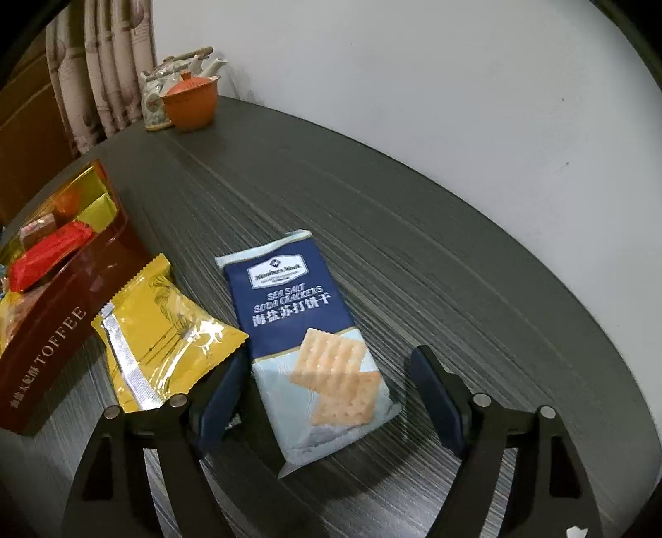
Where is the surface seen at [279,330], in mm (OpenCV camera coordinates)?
(-23, 23, 111)

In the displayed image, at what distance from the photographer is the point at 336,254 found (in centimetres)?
16.2

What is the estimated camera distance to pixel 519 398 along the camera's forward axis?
0.110 m

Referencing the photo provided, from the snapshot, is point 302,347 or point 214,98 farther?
point 214,98

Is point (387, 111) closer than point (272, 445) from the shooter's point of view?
No

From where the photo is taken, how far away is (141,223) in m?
0.171

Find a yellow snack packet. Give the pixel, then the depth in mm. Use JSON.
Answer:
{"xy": [161, 335], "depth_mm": 104}

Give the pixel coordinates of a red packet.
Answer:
[47, 258]

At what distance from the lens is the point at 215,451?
91mm

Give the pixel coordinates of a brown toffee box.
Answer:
[54,331]

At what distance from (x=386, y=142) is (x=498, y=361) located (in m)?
0.230

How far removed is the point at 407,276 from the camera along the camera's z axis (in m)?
0.156

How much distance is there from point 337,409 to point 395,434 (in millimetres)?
38

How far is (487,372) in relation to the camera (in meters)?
0.121

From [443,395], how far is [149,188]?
28.9 centimetres

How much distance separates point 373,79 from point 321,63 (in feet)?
0.254

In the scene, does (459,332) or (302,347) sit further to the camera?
(459,332)

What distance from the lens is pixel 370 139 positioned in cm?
25.0

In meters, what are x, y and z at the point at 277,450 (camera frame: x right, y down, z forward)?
(-0.024, 0.078, 0.095)

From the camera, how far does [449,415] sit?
0.069 metres
